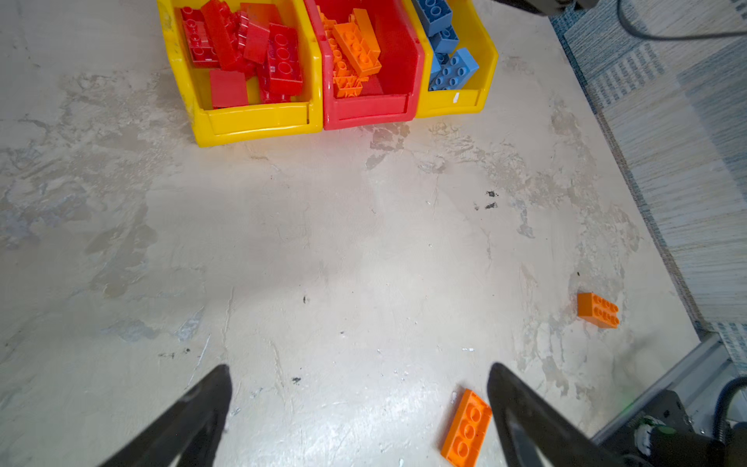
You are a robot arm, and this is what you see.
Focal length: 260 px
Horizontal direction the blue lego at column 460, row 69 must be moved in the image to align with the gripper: left.
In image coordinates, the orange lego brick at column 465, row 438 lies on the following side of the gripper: right.
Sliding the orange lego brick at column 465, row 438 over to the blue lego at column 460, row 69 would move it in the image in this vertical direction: up.
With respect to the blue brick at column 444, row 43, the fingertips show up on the left side of the frame.
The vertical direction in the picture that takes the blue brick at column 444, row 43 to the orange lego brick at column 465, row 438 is down.
